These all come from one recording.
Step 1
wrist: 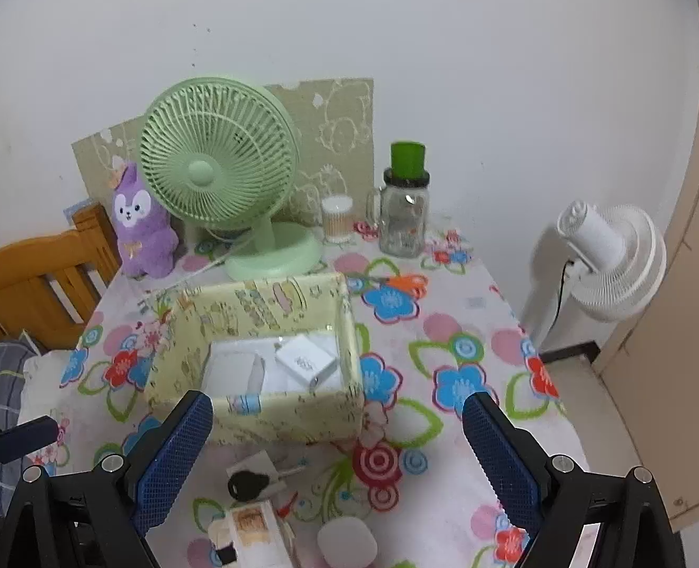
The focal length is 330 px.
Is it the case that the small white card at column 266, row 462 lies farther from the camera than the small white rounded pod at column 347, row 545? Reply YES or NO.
YES
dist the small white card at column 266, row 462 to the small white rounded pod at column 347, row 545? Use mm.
approx. 109 millimetres
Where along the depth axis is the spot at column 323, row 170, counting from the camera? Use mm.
approx. 579 millimetres
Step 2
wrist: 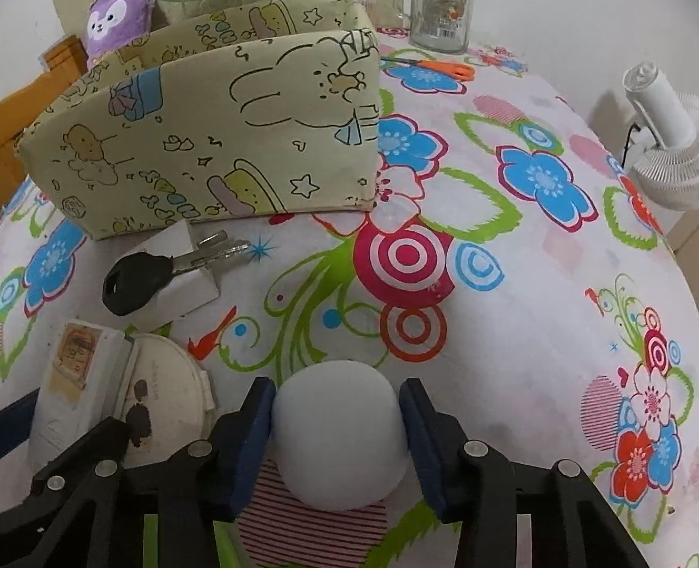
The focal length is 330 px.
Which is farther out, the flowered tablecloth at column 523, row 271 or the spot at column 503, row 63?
the spot at column 503, row 63
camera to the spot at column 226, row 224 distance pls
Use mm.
approx. 173 millimetres
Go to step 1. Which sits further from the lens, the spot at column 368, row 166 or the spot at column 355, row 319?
the spot at column 368, row 166
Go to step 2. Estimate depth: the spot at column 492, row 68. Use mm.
approx. 306 millimetres
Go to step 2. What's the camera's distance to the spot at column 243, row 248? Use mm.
approx. 155 millimetres
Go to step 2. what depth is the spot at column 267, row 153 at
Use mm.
approx. 133 millimetres
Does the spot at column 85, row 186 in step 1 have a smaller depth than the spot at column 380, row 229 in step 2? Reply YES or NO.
NO
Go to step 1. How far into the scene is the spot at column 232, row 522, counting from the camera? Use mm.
approx. 210 millimetres
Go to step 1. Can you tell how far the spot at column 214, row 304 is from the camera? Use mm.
approx. 357 millimetres
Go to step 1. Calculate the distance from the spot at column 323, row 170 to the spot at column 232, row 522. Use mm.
approx. 558 millimetres
